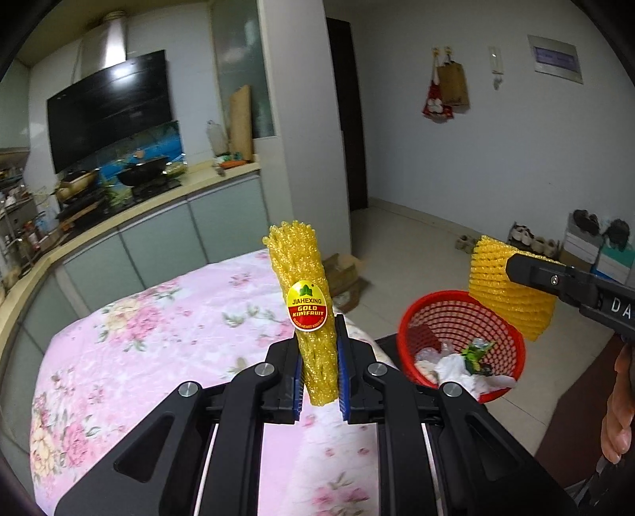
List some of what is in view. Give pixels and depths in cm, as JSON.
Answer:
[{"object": "floral tablecloth", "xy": [158, 337], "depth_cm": 32.5}]

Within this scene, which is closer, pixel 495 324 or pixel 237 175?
pixel 495 324

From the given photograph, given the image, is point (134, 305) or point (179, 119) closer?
point (134, 305)

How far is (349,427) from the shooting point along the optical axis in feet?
0.662

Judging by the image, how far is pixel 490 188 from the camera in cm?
142.4

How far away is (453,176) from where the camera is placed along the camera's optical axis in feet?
5.399

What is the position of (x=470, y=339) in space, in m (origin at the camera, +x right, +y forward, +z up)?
(0.285, 0.372, -0.140)

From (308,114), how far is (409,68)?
1.347 meters

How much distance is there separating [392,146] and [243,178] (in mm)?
1513

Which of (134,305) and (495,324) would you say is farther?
(134,305)

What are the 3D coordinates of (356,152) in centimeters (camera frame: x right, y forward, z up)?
(38.1, 217.2, 107.7)

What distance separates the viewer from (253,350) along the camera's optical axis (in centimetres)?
29.9

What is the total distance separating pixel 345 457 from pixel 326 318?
0.180 meters

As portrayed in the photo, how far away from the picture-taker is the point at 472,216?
5.460 ft

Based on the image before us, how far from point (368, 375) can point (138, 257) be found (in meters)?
1.187

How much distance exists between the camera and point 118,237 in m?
0.819

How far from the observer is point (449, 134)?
1489mm

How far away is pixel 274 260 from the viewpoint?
10.1cm
